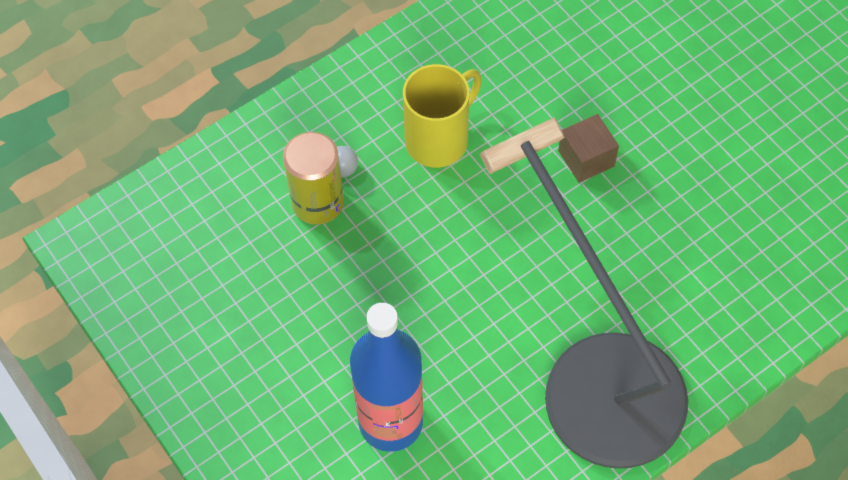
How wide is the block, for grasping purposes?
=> It's about 0.07 metres across.
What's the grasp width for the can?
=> Roughly 0.06 metres.
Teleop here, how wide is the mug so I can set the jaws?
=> 0.08 metres or so.
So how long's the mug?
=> 0.13 metres.
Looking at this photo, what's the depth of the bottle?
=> About 1.51 metres from the camera.
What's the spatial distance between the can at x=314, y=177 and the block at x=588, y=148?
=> Somewhere around 0.35 metres.
